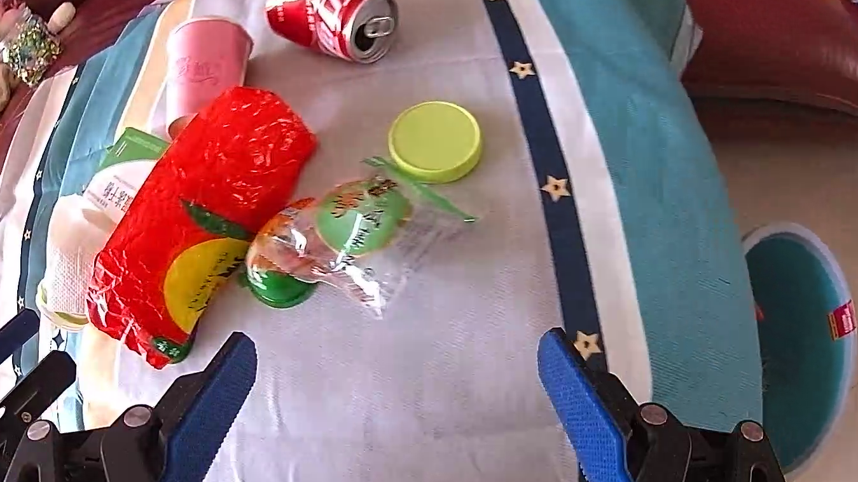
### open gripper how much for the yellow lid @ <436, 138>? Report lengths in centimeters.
5.5 centimeters

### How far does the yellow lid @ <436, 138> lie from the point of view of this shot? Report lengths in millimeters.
227 millimeters

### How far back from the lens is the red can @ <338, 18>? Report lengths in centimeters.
23.0 centimeters

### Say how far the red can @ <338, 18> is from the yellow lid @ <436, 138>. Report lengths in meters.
0.107 meters

